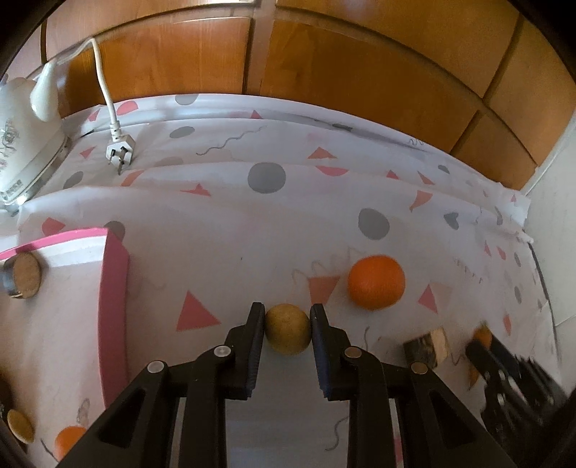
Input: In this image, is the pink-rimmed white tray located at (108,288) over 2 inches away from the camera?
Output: Yes.
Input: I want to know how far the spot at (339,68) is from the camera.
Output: 21.5 centimetres.
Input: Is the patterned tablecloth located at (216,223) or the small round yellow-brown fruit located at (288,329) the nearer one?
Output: The small round yellow-brown fruit.
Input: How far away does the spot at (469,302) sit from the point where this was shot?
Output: 16.8 centimetres.
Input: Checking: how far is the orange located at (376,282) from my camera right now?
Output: 12.4 centimetres.
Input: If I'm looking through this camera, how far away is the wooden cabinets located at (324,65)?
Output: 21.2 centimetres.
